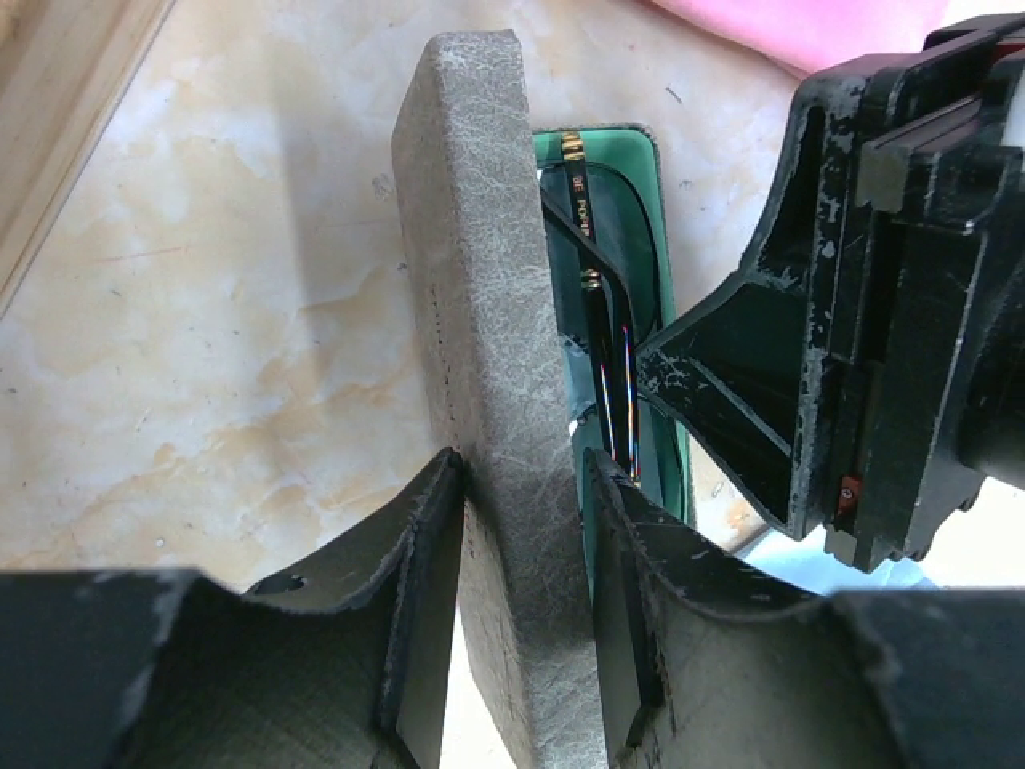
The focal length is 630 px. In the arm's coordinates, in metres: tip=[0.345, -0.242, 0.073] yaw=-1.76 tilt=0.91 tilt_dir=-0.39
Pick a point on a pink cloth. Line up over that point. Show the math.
Pink cloth: pixel (809, 36)
Going straight down, the gripper lands at: (524, 465)
Gap right in the picture: about 0.104 m
Gap up in the picture: about 0.136 m
Picture right, in the arm's axes = (cos(yaw), sin(yaw)) = (cos(-1.76), sin(-1.76)) = (-0.188, -0.982)
Picture up, in the arm's axes = (-sin(yaw), cos(yaw)) = (0.982, -0.188)
Move = gap right * picture right + gap up * picture up = 0.104 * (-0.188, -0.982) + 0.136 * (0.982, -0.188) = (0.114, -0.128) m
Target = tip + move = (0.345, -0.242) + (0.114, -0.128) = (0.459, -0.370) m
Length of the move = sqrt(0.114^2 + (-0.128)^2) = 0.171 m
Lined up to begin with (within 0.02 m)? 0.171 >= 0.02, so no
